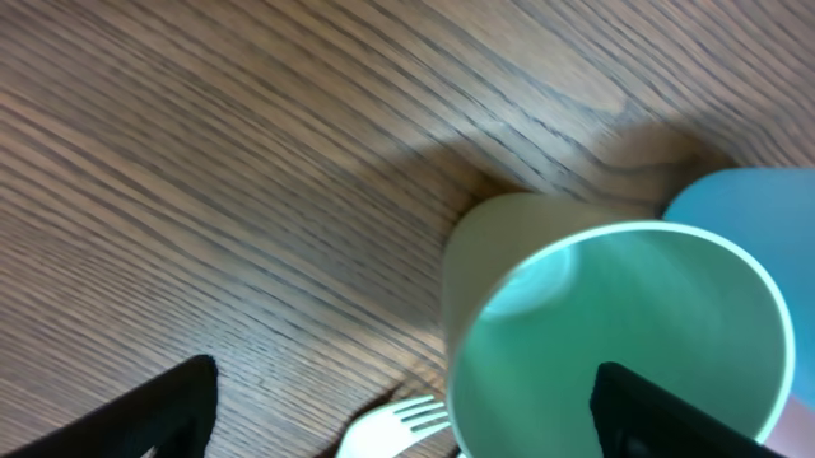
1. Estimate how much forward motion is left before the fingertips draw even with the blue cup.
5.2 cm
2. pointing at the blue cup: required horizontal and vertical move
11.1 cm to the right / 2.2 cm up
